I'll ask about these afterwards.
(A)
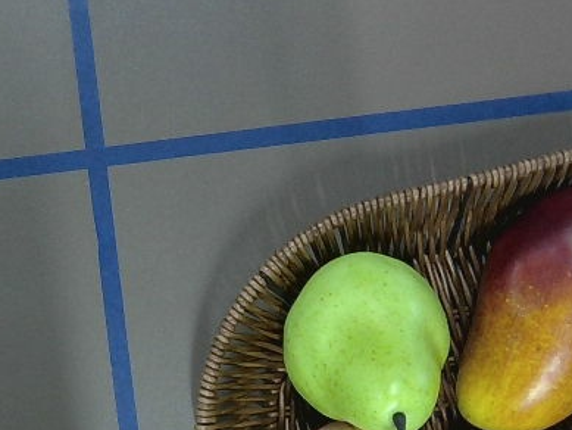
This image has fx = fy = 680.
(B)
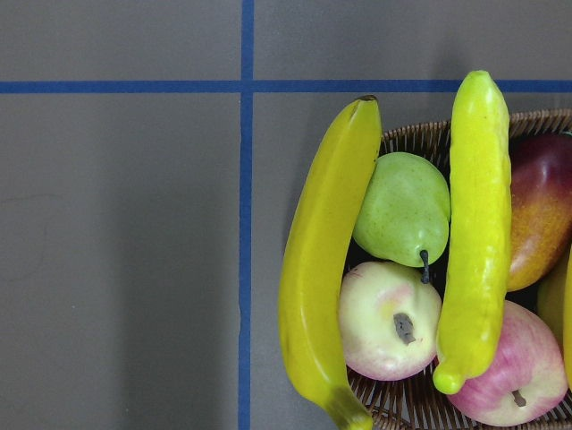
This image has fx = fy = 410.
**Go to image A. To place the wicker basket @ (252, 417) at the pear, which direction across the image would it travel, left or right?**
right

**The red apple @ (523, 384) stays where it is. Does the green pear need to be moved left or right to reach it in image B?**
right

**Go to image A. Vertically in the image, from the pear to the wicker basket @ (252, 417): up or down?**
down

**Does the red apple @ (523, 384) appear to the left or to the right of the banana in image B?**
right

